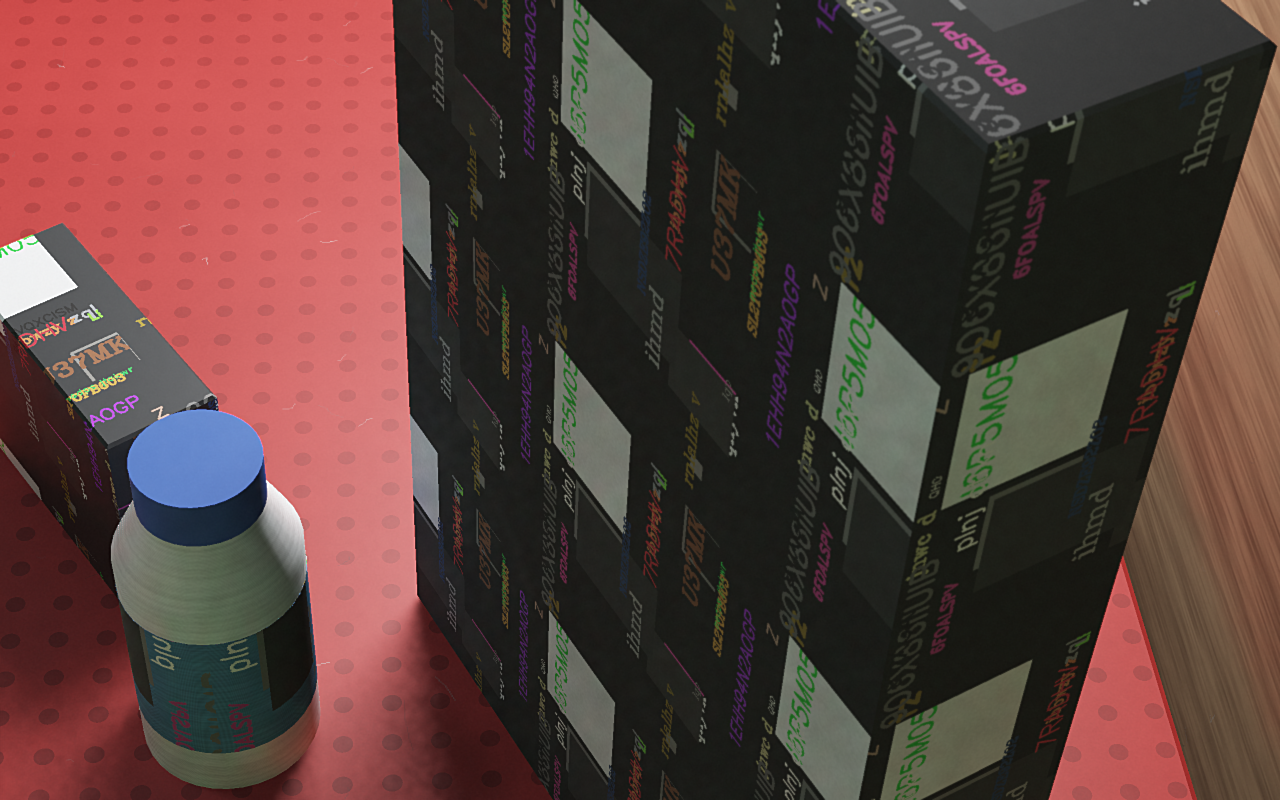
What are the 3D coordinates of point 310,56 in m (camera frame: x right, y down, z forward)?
(-0.112, -0.117, 0.763)

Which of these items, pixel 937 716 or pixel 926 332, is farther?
pixel 937 716

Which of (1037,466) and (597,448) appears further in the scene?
(597,448)

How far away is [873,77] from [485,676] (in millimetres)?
293

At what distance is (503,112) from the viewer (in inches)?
16.95

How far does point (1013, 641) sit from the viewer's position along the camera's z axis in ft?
1.273

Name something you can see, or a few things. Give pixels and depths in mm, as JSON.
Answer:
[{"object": "box", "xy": [81, 385], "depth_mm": 553}]

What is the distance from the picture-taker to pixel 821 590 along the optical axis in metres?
0.380

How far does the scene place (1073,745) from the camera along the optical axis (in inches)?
22.65

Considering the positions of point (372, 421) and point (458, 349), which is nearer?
point (458, 349)

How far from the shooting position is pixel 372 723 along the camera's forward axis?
0.570 m

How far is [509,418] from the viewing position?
19.19 inches

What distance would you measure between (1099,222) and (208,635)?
0.874 ft

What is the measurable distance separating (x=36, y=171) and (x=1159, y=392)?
456 millimetres

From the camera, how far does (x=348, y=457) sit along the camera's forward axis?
0.634 m

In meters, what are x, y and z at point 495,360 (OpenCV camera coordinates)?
(-0.031, -0.008, 0.482)

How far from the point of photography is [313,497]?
2.044 ft

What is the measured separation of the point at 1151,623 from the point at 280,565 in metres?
0.281
